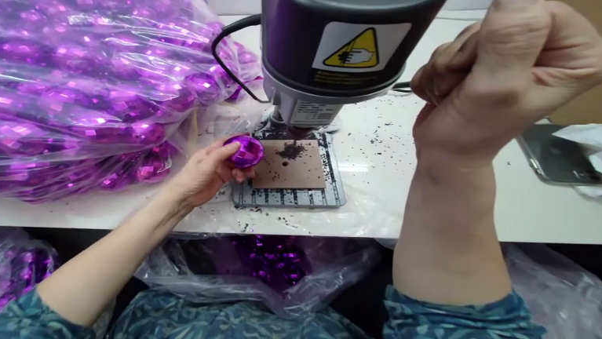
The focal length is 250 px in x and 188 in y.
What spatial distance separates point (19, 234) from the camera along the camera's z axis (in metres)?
0.669

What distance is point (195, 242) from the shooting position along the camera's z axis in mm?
499

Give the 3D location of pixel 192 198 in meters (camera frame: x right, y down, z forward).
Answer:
(-0.134, 0.050, 0.294)

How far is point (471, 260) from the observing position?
0.248 meters

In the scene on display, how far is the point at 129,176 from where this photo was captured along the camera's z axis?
0.342 meters

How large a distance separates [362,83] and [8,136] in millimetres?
338

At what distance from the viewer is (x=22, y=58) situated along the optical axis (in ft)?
0.784

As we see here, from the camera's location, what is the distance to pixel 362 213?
431mm

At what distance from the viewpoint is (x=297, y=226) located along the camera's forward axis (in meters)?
0.406

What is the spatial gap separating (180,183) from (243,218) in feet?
0.492

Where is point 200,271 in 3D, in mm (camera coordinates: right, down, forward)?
(-184, 244, 450)

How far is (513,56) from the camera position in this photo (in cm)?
12.9

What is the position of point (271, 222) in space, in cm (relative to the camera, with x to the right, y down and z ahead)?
(-5.0, 10.8, 39.9)

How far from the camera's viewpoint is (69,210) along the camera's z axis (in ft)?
1.145
